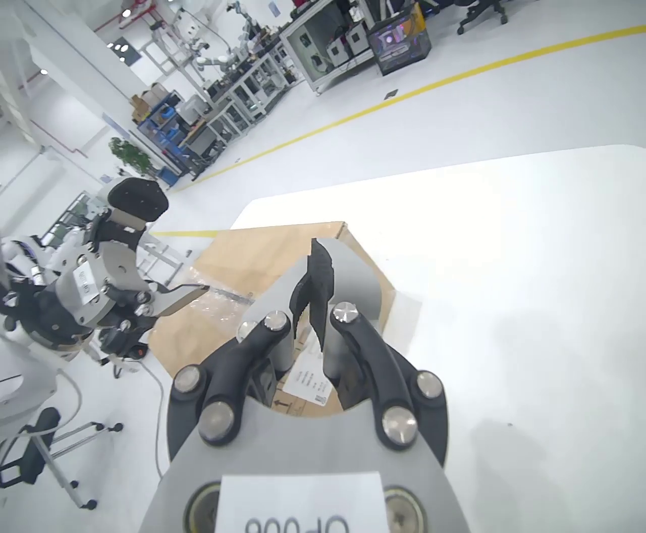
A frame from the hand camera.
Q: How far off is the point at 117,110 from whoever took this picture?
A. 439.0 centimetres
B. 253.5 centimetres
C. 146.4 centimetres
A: A.
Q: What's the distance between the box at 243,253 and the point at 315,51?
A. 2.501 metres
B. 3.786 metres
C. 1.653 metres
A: B.
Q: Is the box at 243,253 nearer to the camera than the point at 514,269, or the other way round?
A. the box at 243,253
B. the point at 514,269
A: B.
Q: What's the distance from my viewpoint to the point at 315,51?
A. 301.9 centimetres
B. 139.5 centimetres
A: A.
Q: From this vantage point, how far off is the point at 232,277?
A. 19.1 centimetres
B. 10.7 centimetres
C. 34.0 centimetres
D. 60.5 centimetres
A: C.
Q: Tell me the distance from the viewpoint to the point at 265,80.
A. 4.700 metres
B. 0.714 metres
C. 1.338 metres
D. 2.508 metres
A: A.
